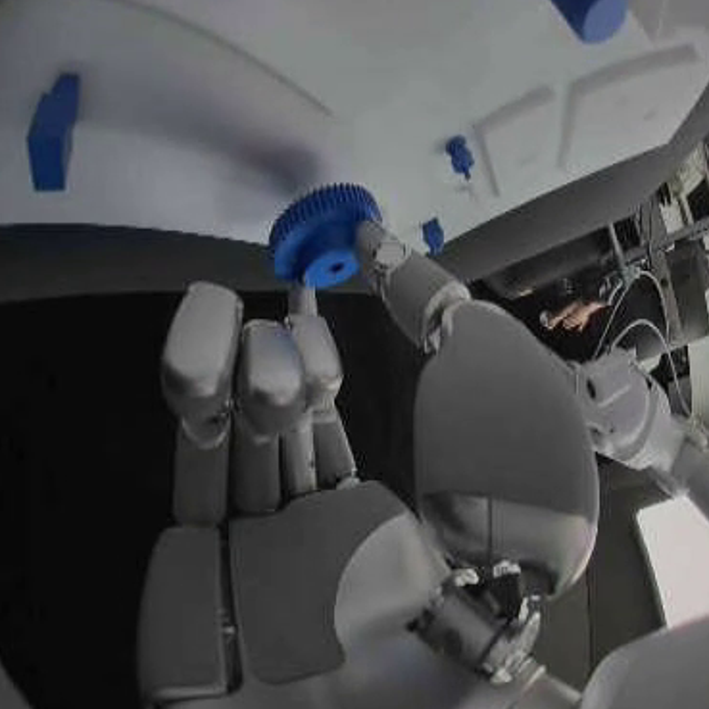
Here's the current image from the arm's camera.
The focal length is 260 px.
> The spot at pixel column 398, row 400 — depth? A rough figure will do. Write numbers in words.
One thousand one hundred twenty-six millimetres
> what depth is the spot at pixel column 548, row 239 at
A rough figure will do. Write numbers in words.
Four hundred thirty-five millimetres
> Which is the far one, the spot at pixel column 162, row 229 or the spot at pixel column 435, row 89?
The spot at pixel column 162, row 229
> need distance the spot at pixel column 162, row 229 to the spot at pixel column 446, row 104
A rough figure will do. Write numbers in words.
One hundred seventy-four millimetres
> Looking at this photo, is the spot at pixel column 446, row 104 or the spot at pixel column 350, row 170 farther from where the picture was taken?
The spot at pixel column 350, row 170
